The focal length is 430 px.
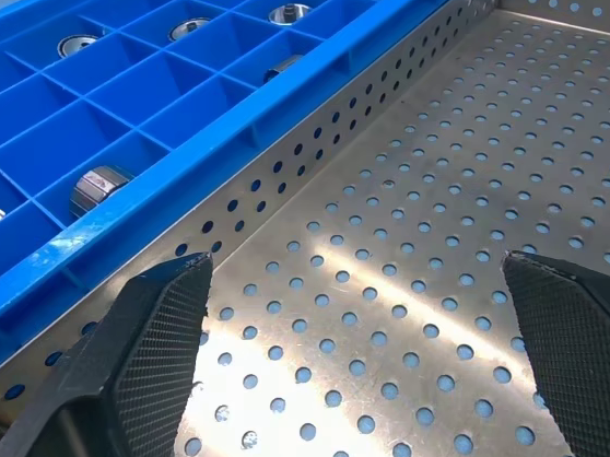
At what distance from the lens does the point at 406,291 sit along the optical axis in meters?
0.21

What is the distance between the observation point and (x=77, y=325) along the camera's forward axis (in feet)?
0.55

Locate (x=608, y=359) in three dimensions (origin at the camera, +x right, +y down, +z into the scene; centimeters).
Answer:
(4.7, 2.0, 6.7)

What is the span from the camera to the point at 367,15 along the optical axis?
0.25 metres

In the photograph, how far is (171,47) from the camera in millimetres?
270

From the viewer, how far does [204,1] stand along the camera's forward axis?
0.33m

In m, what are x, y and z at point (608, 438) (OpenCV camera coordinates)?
(0.047, 0.033, 0.067)

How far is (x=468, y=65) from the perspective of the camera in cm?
31.5

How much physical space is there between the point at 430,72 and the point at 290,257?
18.1 cm

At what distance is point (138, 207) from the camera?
16.9cm

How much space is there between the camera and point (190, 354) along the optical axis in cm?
8.6

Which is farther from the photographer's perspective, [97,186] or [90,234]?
[97,186]

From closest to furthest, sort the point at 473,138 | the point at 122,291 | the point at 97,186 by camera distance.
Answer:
the point at 122,291
the point at 97,186
the point at 473,138

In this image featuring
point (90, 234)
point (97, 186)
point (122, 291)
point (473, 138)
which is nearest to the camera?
point (122, 291)

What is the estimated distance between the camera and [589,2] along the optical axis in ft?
1.02

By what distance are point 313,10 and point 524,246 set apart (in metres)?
0.20

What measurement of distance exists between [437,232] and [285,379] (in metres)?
0.11

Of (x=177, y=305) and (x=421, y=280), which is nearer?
(x=177, y=305)

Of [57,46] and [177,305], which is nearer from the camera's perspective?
[177,305]

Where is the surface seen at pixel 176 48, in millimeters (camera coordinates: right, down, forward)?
(-82, -115, 274)

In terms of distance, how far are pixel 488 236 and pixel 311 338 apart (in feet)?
0.34

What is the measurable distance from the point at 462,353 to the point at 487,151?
13.2 centimetres

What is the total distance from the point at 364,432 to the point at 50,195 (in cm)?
17.5
